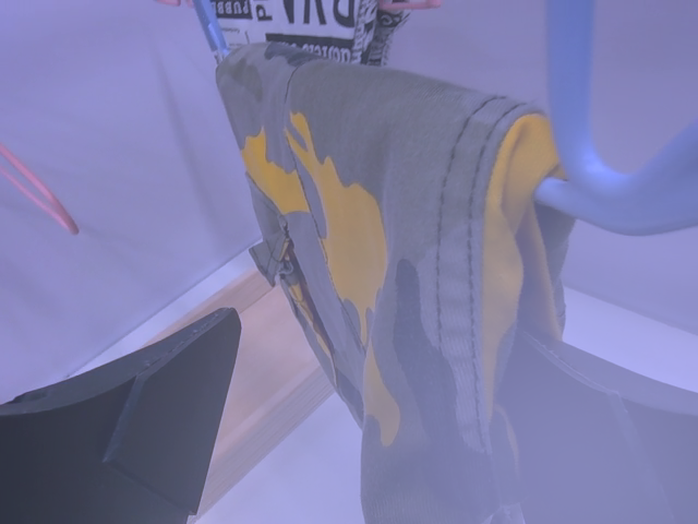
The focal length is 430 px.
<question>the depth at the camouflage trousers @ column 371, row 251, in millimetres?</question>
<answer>approx. 128 millimeters</answer>
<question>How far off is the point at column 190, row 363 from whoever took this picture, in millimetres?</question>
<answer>approx. 109 millimeters</answer>
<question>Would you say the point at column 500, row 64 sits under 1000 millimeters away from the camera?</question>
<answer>yes</answer>
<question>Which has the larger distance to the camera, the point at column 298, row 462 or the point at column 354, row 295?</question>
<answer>the point at column 298, row 462</answer>
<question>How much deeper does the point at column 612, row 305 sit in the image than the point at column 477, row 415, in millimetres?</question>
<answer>approx. 417 millimeters</answer>
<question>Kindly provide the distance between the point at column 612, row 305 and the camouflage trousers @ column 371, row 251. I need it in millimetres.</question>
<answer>approx. 489 millimeters</answer>
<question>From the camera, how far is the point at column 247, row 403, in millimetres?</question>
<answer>approx. 524 millimeters</answer>
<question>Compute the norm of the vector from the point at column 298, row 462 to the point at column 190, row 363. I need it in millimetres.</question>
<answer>approx. 396 millimeters</answer>
